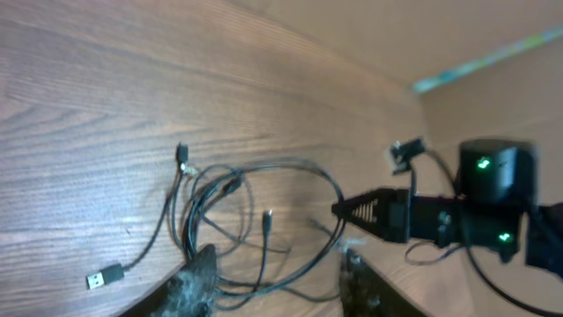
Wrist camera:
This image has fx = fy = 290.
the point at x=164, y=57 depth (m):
0.39
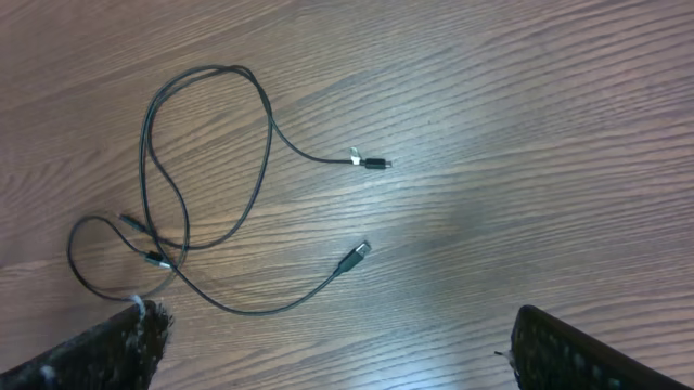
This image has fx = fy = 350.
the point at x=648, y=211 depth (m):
0.33
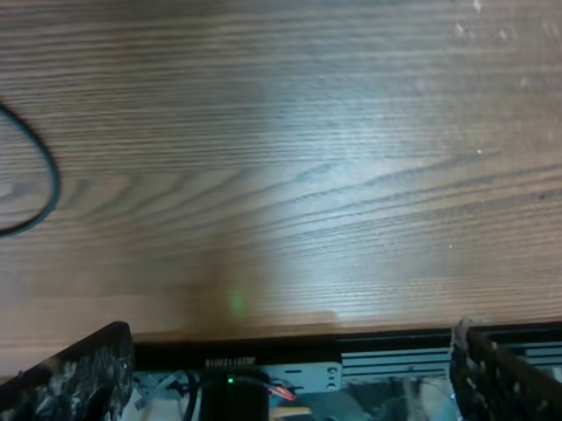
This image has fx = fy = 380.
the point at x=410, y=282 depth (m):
0.30
